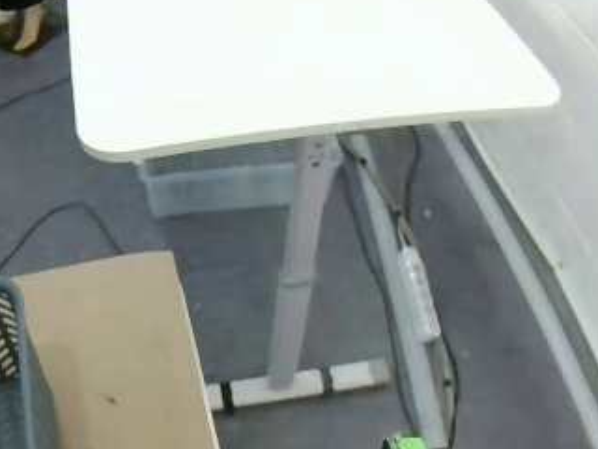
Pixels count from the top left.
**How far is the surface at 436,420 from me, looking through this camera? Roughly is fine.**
~1.5 m

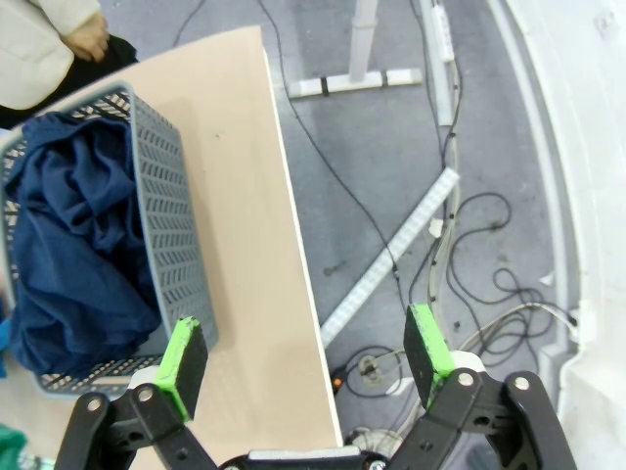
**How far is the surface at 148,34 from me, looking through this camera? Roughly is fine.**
~1.3 m

